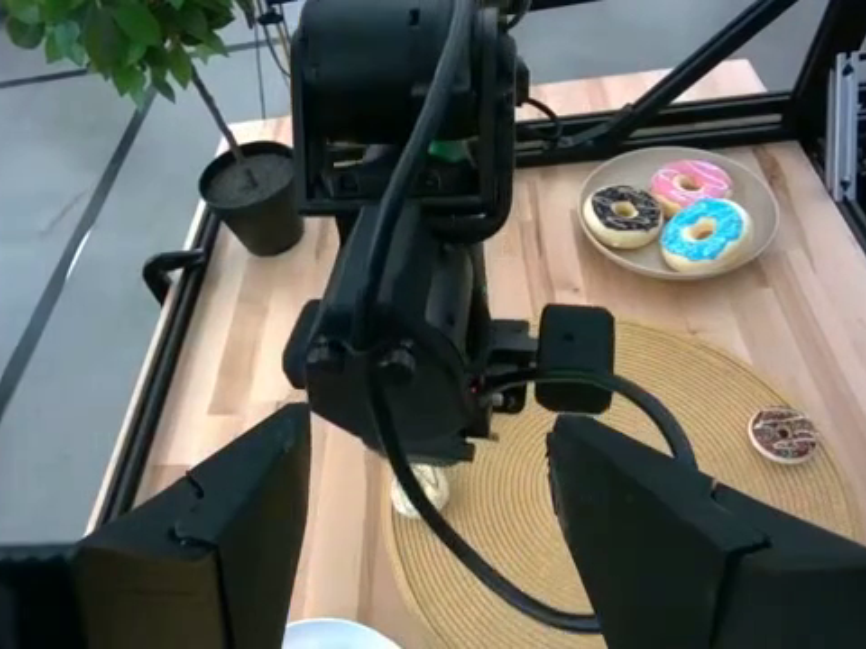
What is the distance between the camera and the beige plate? Answer in centimetres. Just the number. 67.3
How wide is the chocolate-iced donut at pixel <623, 210>, so I know how far to open the claw? Answer in centimetres. Just the number. 7.8
What is the direct line distance between the chocolate donut at pixel <783, 435> and the beige plate at pixel <632, 168>? Answer in centimetres. Just the number. 34.0
which is deeper the chocolate-iced donut at pixel <623, 210> or the chocolate donut at pixel <783, 435> chocolate-iced donut
